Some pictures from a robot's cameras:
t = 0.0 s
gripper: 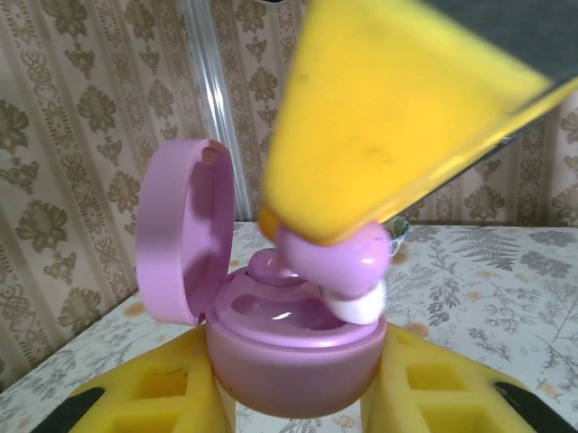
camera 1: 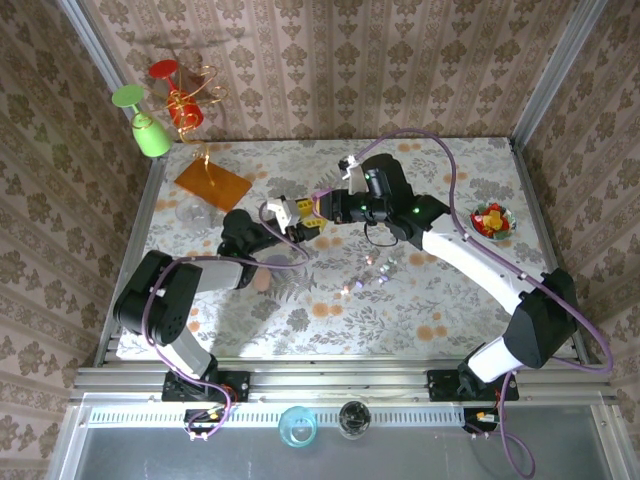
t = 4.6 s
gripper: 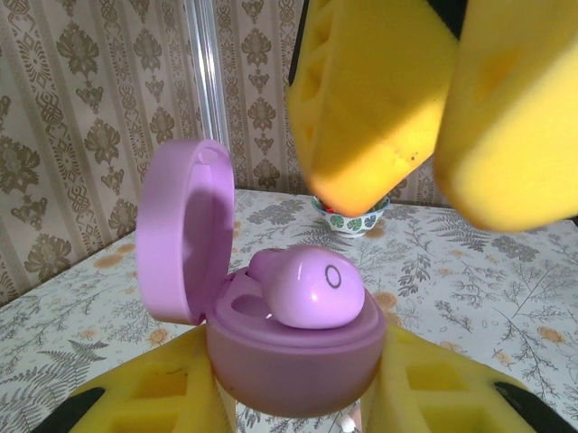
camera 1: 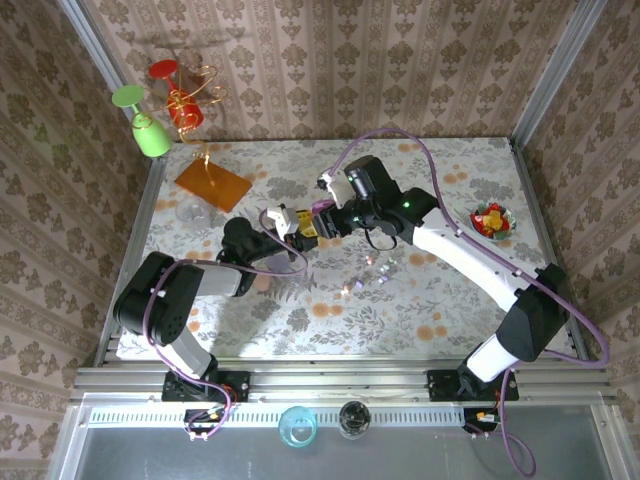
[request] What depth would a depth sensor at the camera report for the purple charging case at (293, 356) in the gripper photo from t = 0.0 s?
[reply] The purple charging case at (293, 356) in the gripper photo from t = 0.0 s sits about 5.9 centimeters away.
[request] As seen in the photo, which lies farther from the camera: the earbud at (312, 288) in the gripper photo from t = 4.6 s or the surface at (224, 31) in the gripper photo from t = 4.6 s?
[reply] The more distant is the surface at (224, 31) in the gripper photo from t = 4.6 s.
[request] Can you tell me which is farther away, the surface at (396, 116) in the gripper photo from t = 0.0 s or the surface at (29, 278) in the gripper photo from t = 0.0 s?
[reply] The surface at (29, 278) in the gripper photo from t = 0.0 s is deeper.
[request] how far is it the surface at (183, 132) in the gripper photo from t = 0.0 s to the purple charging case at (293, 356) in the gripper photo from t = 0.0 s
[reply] Around 72.2 centimeters, point to point.
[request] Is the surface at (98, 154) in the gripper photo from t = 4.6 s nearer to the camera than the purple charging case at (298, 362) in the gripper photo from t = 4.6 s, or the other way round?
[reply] Should be the purple charging case at (298, 362) in the gripper photo from t = 4.6 s.
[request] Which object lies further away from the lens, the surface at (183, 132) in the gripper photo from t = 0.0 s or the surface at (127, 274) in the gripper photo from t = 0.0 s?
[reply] the surface at (183, 132) in the gripper photo from t = 0.0 s
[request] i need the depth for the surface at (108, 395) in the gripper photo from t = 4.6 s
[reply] Maybe 5.8 centimeters.
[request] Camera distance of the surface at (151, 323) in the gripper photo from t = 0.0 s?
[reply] It's about 49.6 centimeters away.
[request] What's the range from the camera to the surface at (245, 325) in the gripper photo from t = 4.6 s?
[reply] The surface at (245, 325) in the gripper photo from t = 4.6 s sits about 6.4 centimeters away.
